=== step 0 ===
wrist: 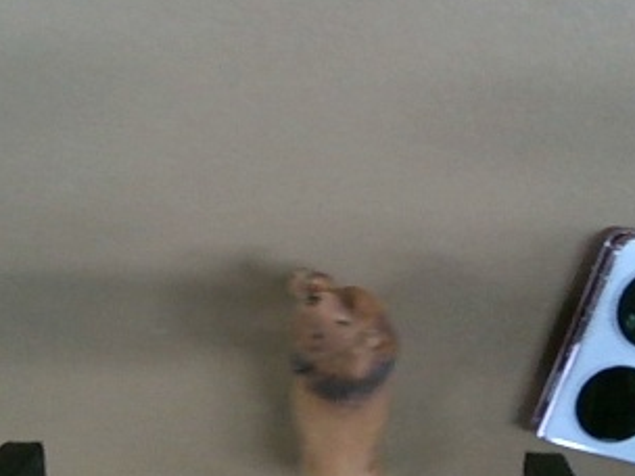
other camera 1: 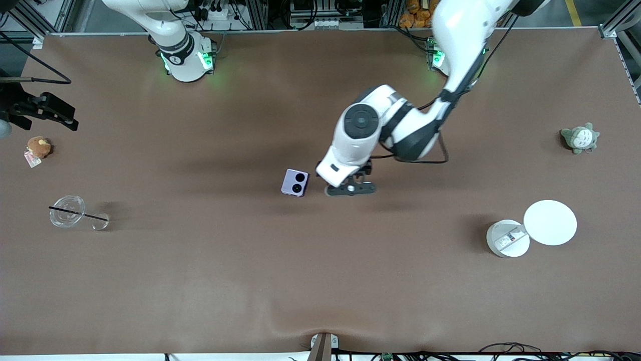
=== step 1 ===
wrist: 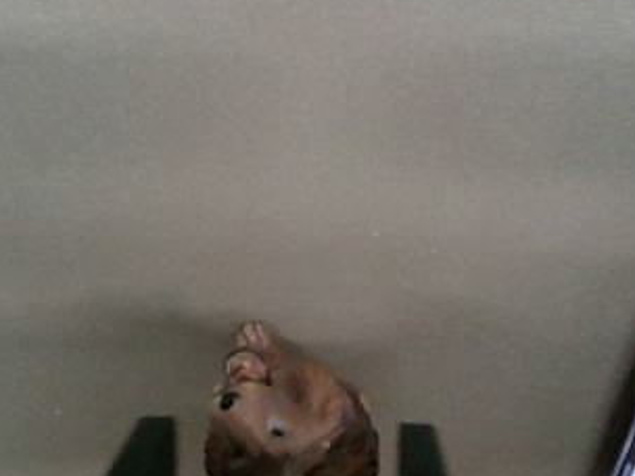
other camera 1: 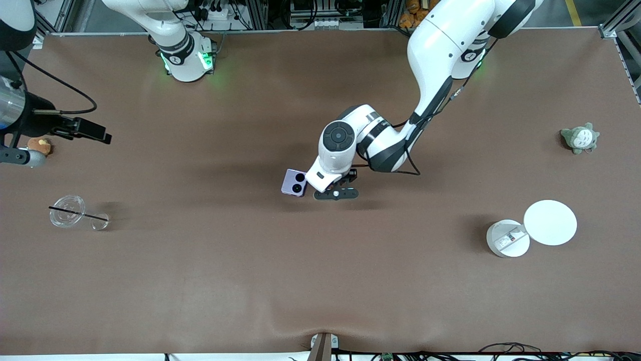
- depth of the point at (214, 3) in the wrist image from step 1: 18.4cm
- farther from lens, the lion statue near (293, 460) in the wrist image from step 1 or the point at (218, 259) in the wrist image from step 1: the point at (218, 259) in the wrist image from step 1
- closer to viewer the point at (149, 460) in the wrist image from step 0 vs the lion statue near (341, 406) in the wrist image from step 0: the lion statue near (341, 406) in the wrist image from step 0
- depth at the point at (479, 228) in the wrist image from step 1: 19.8cm
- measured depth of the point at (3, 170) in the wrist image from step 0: 28.2cm
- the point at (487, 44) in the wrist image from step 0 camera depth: 27.6cm
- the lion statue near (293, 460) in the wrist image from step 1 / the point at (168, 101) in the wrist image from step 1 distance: 8.9cm
